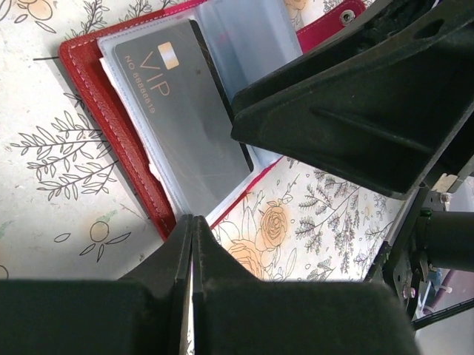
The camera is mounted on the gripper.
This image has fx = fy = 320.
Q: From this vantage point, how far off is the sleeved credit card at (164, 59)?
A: 14.2 centimeters or so.
